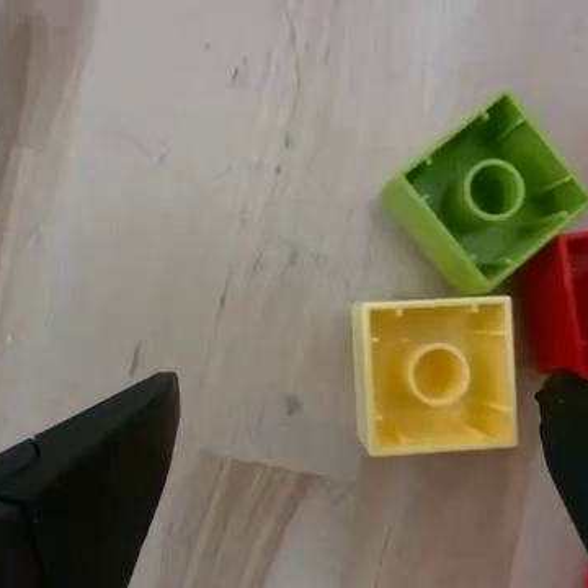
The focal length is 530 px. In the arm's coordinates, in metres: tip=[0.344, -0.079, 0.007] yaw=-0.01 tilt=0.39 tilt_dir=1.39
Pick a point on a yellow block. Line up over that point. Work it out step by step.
Yellow block: pixel (432, 343)
Spot straight below the gripper: (354, 388)
Error right in the image ≈ 0.016 m
Error up in the image ≈ 0.009 m
Image right, in the arm's axes = (cos(yaw), sin(yaw)) = (cos(-0.01), sin(-0.01)) = (1.000, -0.010)
Image up, in the arm's axes = (-sin(yaw), cos(yaw)) = (0.010, 1.000)
Move = error right × image right + error up × image up = 0.016 × (1.000, -0.010) + 0.009 × (0.010, 1.000) = (0.016, 0.009) m
Goal = tip + move = (0.344, -0.079) + (0.016, 0.009) = (0.360, -0.070) m
Distance to move = √(0.016² + 0.009²) = 0.018 m
Already lined up (within 0.02 m)? 0.018 < 0.02, so yes
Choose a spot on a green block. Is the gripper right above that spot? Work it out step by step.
Green block: pixel (487, 196)
Spot straight below the gripper: (354, 388)
Error right in the image ≈ 0.030 m
Error up in the image ≈ 0.042 m
Image right, in the arm's axes = (cos(yaw), sin(yaw)) = (cos(-0.01), sin(-0.01)) = (1.000, -0.010)
Image up, in the arm's axes = (-sin(yaw), cos(yaw)) = (0.010, 1.000)
Move = error right × image right + error up × image up = 0.030 × (1.000, -0.010) + 0.042 × (0.010, 1.000) = (0.030, 0.042) m
Goal = tip + move = (0.344, -0.079) + (0.030, 0.042) = (0.374, -0.037) m
Distance to move = √(0.030² + 0.042²) = 0.052 m
Lined up (within 0.02 m)? 0.052 ≥ 0.02, so no
